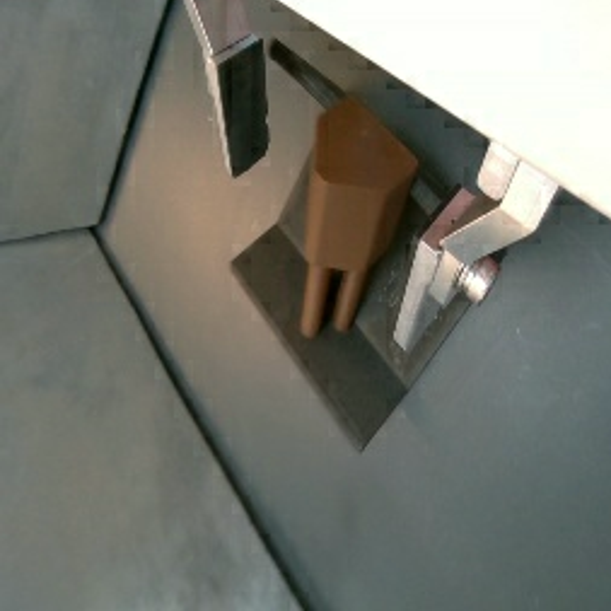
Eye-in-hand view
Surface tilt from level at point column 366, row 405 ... 52°
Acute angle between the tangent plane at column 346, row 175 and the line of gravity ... 39°
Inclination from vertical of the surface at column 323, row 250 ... 37°
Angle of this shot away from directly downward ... 32°
